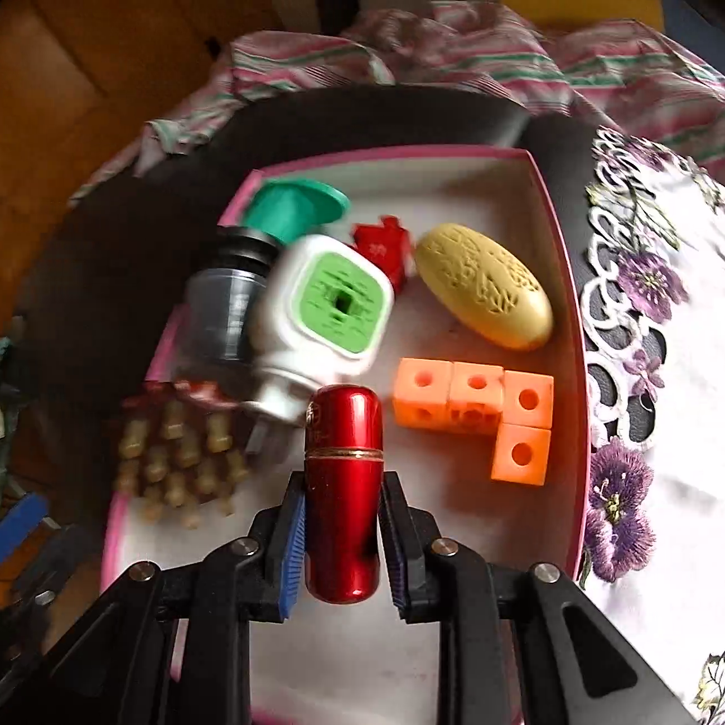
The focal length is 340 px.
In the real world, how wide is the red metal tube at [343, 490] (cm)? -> 2.3 centimetres
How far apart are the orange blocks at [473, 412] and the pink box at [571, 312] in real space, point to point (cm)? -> 5.8 centimetres
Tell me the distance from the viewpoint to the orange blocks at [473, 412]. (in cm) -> 11.6 centimetres
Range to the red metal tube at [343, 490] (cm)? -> 10.1 centimetres
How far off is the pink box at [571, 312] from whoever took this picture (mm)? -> 110 millimetres
